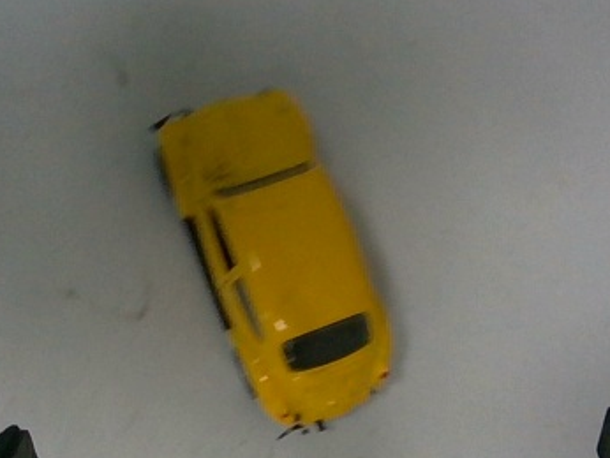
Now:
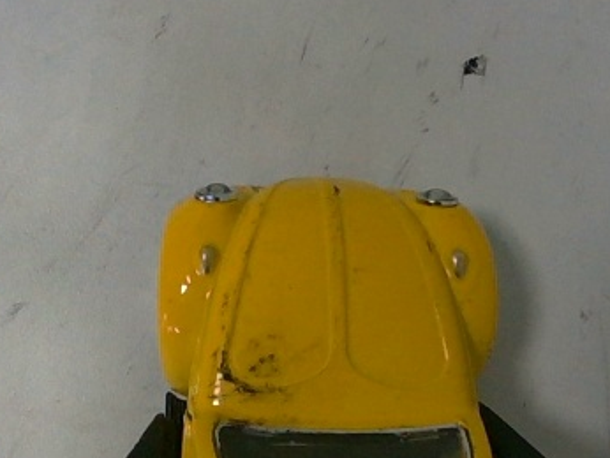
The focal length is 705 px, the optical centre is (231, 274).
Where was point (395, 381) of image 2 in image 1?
out of view
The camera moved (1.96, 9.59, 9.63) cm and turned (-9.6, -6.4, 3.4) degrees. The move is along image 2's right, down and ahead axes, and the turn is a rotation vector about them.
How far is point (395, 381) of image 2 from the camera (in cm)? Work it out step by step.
In image 1: out of view, so can't triangulate
Estimated depth ≈ 8.4 cm
